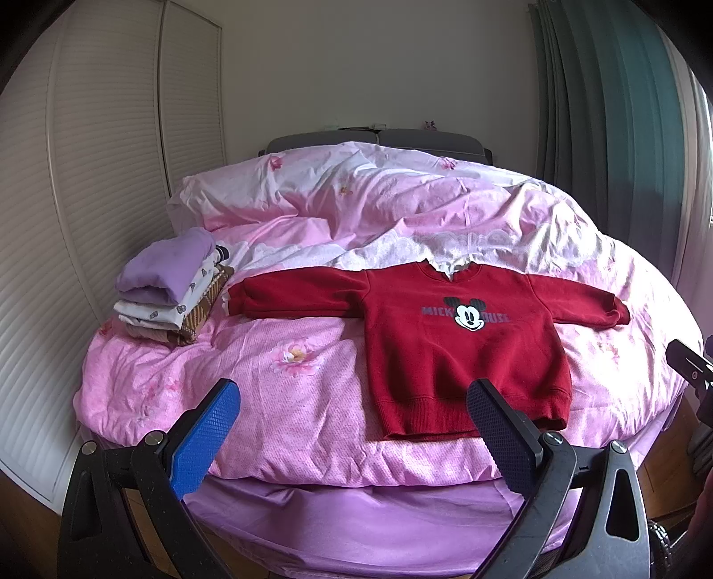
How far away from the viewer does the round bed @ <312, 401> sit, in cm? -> around 34.8 centimetres
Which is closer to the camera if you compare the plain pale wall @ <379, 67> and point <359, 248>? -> point <359, 248>
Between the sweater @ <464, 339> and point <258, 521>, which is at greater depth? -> the sweater @ <464, 339>
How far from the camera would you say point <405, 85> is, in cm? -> around 179.4 centimetres
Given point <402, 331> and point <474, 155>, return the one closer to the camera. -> point <402, 331>
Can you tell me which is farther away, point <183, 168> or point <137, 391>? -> point <183, 168>
